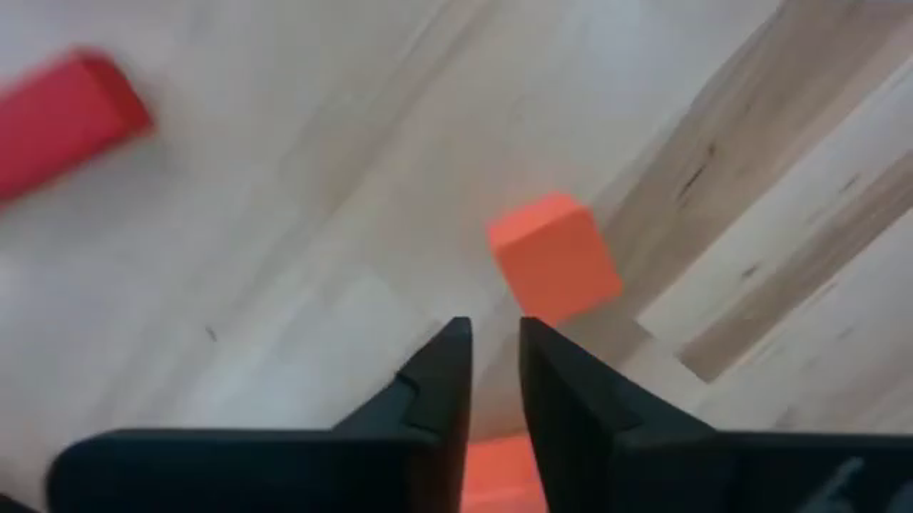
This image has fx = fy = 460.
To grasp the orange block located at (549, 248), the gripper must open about 3.0 cm.
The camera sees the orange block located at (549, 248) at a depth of 13.5 cm.
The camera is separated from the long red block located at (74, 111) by 13.1 cm.
